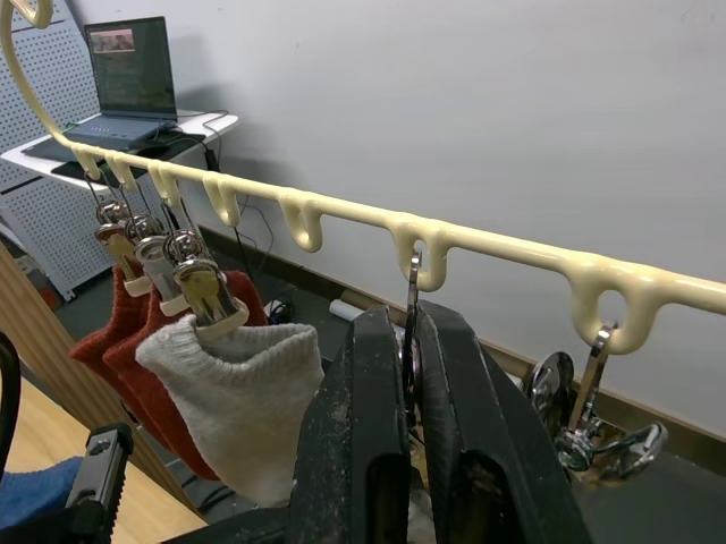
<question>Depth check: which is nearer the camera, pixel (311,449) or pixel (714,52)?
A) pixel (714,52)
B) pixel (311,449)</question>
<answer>B) pixel (311,449)</answer>
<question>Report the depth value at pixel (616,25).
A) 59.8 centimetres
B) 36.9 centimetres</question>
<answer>A) 59.8 centimetres</answer>
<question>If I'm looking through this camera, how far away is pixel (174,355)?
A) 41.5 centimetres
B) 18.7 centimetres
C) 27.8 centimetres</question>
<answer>B) 18.7 centimetres</answer>
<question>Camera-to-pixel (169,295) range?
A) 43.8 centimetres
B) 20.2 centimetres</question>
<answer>B) 20.2 centimetres</answer>
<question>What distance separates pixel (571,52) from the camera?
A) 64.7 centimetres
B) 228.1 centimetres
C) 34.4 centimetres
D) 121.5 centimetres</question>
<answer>A) 64.7 centimetres</answer>
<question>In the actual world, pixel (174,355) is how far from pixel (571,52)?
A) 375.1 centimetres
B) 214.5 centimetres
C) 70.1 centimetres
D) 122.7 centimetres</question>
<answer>C) 70.1 centimetres</answer>
